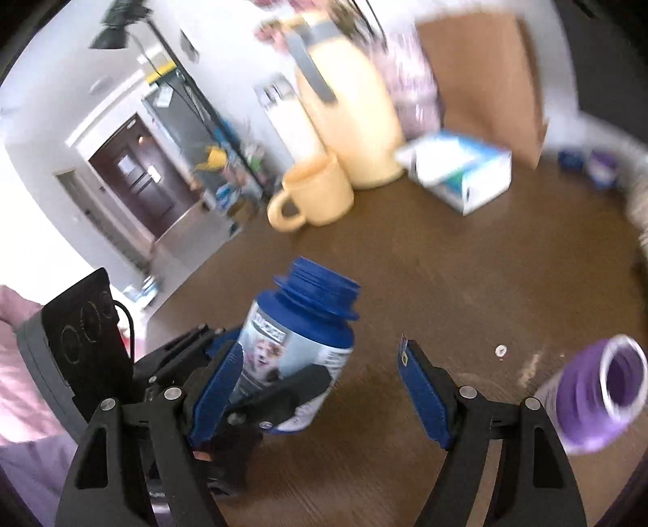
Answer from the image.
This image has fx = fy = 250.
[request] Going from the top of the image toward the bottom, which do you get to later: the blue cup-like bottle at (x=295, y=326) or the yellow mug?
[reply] the blue cup-like bottle
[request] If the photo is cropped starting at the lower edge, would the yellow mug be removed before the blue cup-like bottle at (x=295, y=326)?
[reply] no
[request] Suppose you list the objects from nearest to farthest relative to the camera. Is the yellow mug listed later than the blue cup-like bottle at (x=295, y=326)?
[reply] yes
